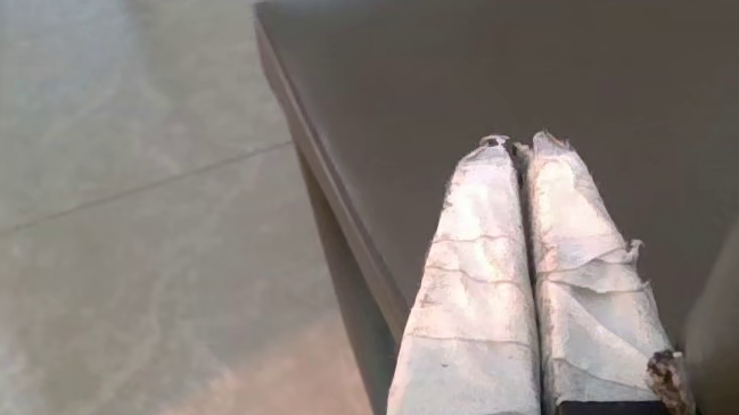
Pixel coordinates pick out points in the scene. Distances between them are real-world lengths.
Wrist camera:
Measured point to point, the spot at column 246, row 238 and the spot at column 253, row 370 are 242 mm apart.
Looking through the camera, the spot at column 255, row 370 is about 980 mm away.
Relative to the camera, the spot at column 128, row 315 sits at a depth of 1073 mm.
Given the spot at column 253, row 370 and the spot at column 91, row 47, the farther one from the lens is the spot at column 91, row 47.
